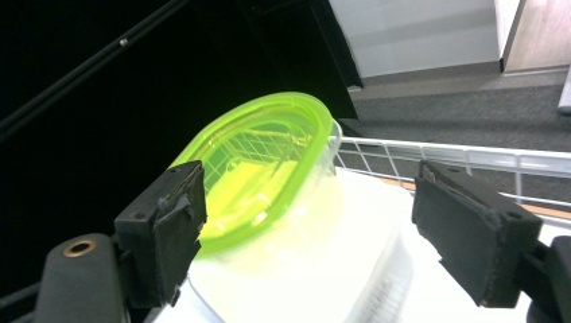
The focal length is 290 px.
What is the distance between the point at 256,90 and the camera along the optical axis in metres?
1.428

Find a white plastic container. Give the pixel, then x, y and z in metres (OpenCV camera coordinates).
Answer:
[303, 268], at (0.010, 0.058, 0.158)

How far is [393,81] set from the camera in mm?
1805

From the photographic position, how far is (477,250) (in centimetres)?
7.2

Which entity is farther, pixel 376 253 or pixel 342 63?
pixel 342 63

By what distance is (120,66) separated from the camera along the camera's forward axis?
102.7cm

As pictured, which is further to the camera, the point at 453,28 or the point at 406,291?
the point at 453,28

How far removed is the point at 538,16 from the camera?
1.558 m

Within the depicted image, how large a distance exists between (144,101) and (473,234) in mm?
1201

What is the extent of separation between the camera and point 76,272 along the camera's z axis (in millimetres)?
56

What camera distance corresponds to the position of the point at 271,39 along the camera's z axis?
4.609ft

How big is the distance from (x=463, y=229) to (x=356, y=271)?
76 mm

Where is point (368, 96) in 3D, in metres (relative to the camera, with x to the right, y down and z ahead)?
(0.518, -0.404, 1.818)

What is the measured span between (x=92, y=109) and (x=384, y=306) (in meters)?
1.124

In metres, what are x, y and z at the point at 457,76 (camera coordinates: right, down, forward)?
(0.926, -0.458, 1.564)

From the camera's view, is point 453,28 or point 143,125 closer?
point 143,125

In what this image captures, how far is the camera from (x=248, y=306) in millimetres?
157

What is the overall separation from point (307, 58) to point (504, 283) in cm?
143.5

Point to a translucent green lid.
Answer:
(263, 167)
